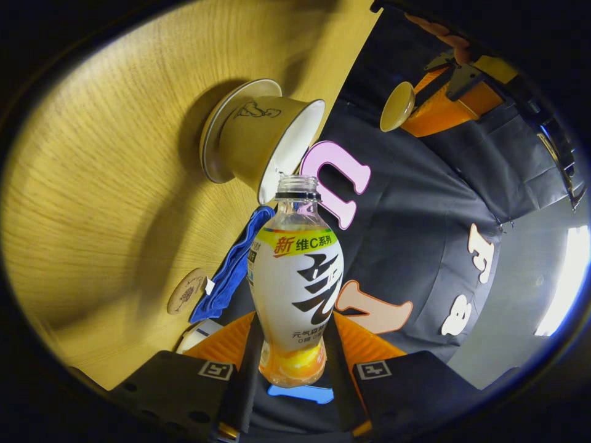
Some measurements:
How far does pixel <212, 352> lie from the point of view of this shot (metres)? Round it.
0.08 m
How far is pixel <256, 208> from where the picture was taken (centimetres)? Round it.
39 cm
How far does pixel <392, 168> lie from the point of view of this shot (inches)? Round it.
27 in
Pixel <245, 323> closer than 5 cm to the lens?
No
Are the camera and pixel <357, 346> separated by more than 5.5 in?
No
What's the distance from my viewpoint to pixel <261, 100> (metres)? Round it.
0.08 m
